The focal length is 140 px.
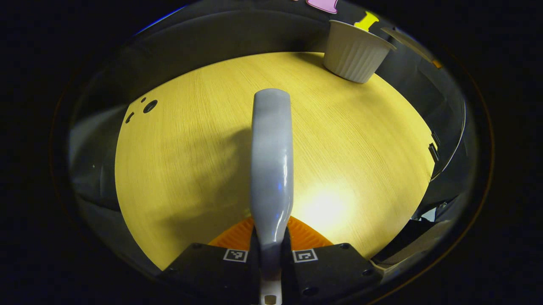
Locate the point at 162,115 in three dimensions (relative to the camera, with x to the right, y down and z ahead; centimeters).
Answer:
(-22.9, -9.7, 20.5)

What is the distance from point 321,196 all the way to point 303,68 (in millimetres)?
341

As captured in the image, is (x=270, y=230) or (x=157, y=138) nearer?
(x=270, y=230)

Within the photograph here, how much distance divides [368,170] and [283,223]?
203mm

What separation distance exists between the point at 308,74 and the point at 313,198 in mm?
311

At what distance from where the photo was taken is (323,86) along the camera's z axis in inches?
10.18

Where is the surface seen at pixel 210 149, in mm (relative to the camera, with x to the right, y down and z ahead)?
(-94, -11, 193)

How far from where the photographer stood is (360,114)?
240mm

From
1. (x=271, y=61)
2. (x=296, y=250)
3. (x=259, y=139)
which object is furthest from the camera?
(x=271, y=61)

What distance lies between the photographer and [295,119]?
219mm

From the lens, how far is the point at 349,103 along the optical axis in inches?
9.79

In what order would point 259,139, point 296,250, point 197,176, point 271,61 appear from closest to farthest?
point 296,250
point 259,139
point 197,176
point 271,61

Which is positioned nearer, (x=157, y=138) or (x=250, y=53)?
(x=157, y=138)

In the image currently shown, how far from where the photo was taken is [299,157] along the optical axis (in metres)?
0.198

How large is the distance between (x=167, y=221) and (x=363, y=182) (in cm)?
34.3

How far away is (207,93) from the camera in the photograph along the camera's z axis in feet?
0.735

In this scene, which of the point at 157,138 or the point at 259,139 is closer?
the point at 259,139

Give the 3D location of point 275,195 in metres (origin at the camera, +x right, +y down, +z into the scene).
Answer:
(0.003, 0.031, 0.089)

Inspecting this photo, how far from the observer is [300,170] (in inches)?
7.57

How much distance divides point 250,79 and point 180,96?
16.2 centimetres

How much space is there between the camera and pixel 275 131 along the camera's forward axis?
0.331ft

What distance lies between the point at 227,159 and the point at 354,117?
26.3cm

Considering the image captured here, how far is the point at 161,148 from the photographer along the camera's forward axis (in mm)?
189
